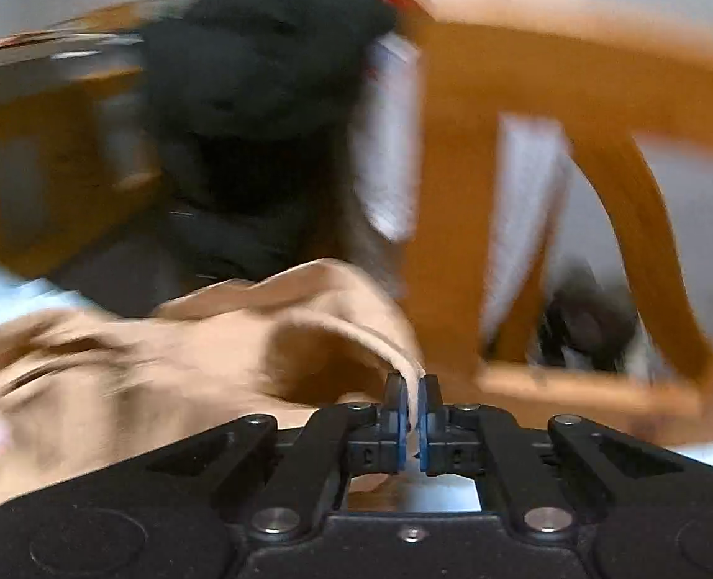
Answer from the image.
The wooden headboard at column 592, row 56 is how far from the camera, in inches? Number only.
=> 6.3
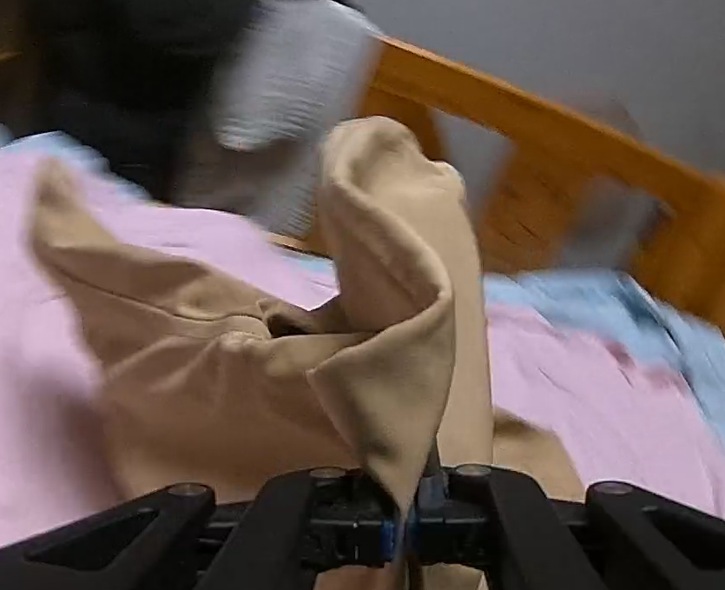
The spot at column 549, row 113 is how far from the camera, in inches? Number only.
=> 27.7
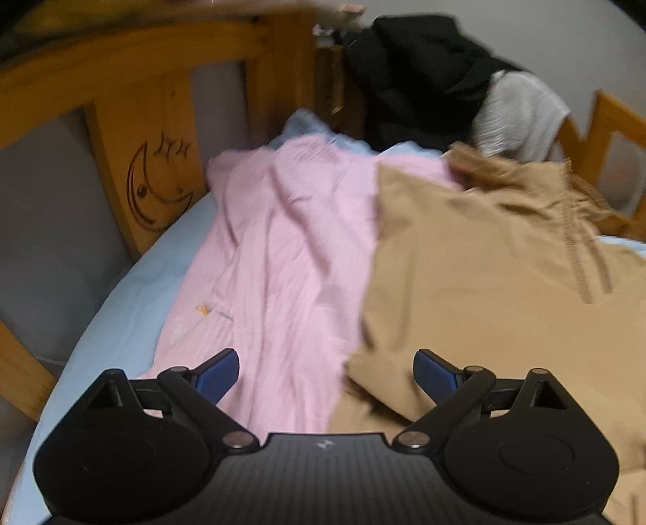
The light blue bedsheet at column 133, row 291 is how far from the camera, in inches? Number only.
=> 8.4
